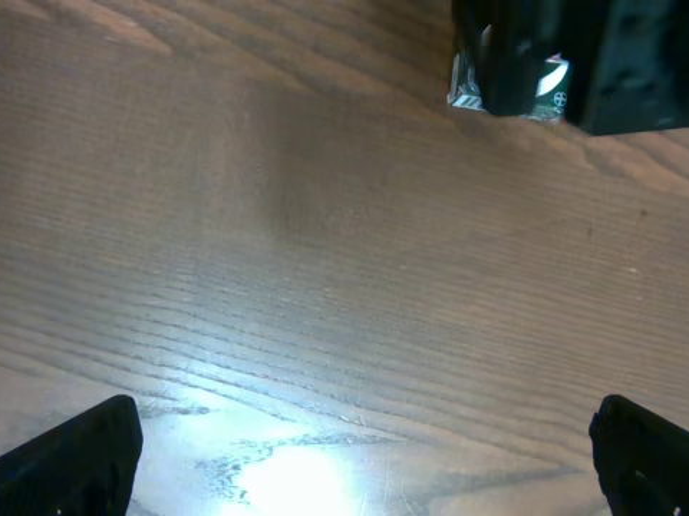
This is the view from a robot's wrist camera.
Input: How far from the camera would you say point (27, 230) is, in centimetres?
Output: 24.8 centimetres
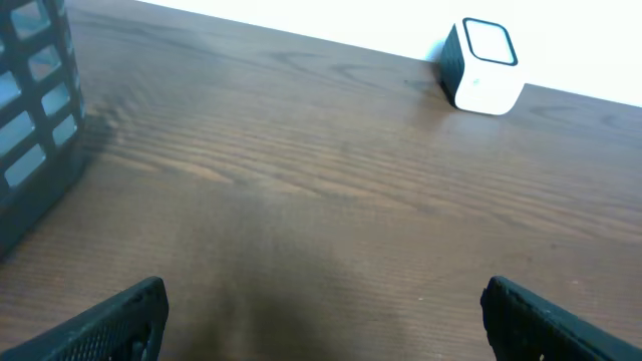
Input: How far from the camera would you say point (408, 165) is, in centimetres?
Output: 33.7 centimetres
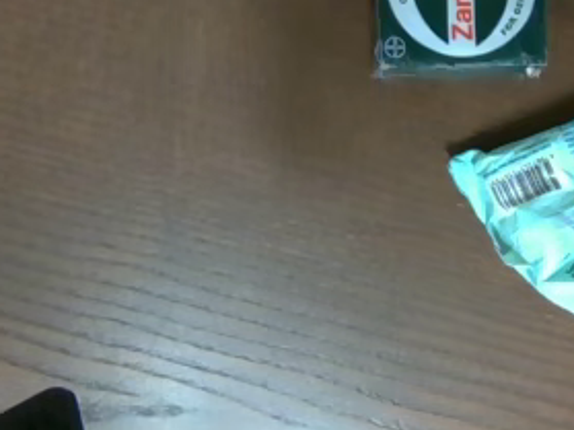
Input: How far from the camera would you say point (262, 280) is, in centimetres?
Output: 26.3 centimetres
